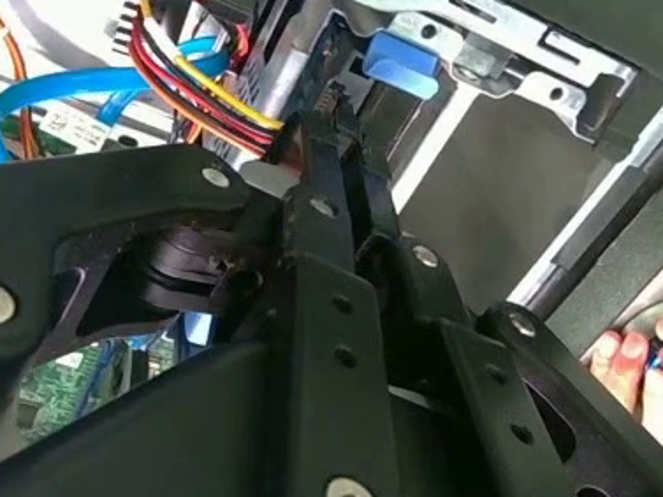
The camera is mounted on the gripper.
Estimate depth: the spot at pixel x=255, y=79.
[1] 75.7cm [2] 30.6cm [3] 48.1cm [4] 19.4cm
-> [4]
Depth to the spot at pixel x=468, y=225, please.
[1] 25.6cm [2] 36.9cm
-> [1]
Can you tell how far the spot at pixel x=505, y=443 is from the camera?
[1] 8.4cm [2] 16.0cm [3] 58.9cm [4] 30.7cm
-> [1]
